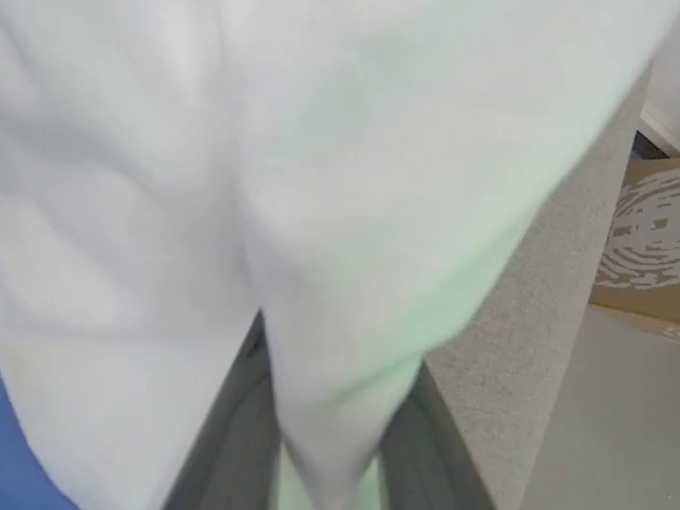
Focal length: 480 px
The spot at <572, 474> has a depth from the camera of 88.1 centimeters.
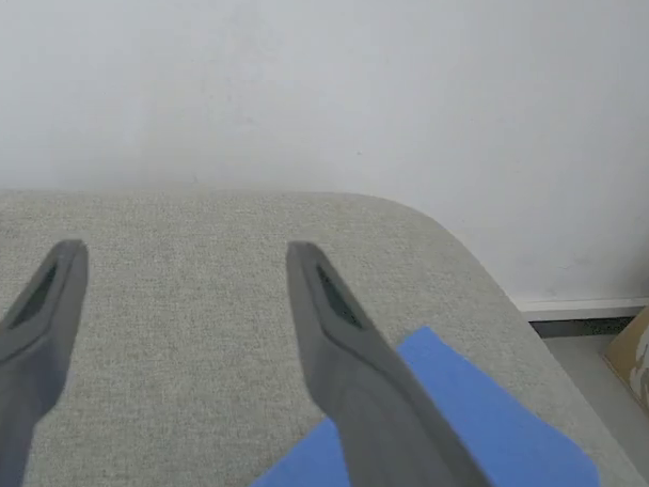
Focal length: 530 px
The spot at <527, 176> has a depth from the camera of 64.4 centimeters.
